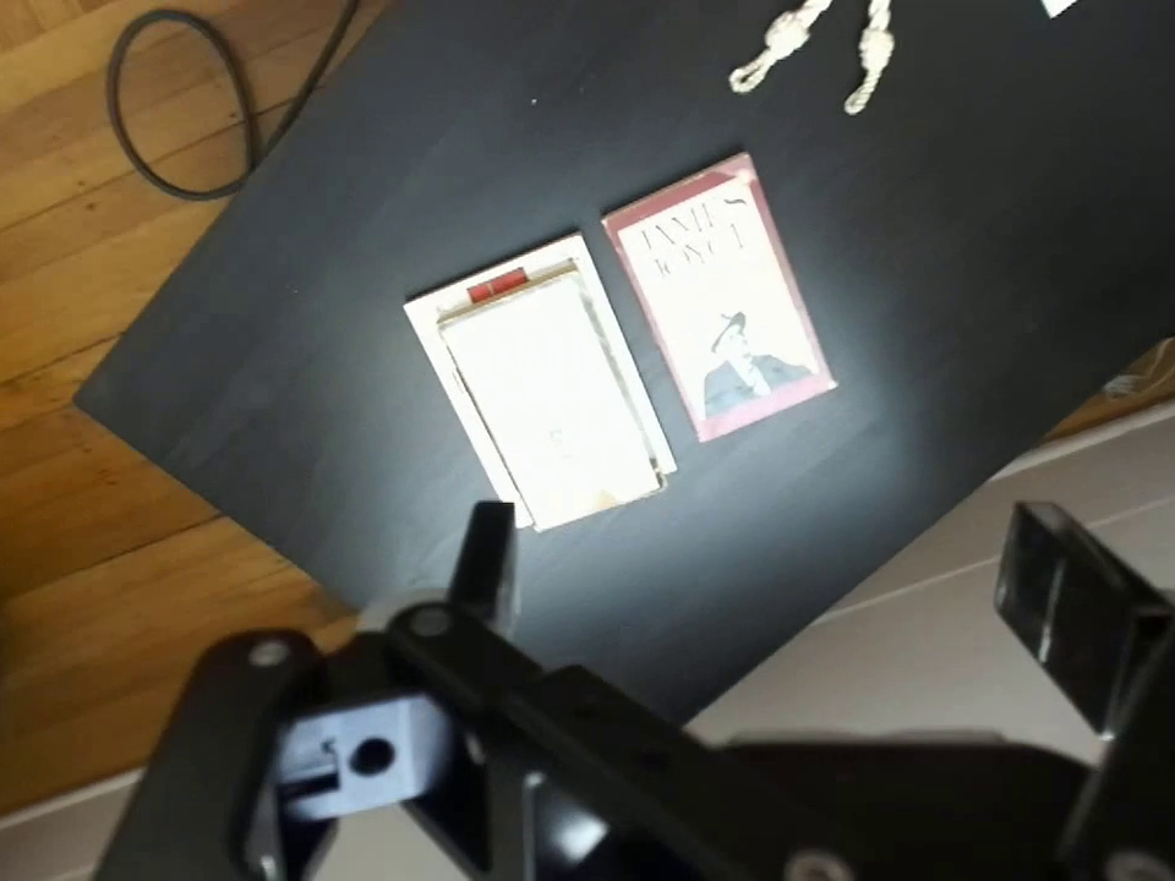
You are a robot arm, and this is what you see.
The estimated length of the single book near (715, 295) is 184 mm.
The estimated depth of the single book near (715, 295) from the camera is 639 mm.
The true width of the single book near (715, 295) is 106 mm.
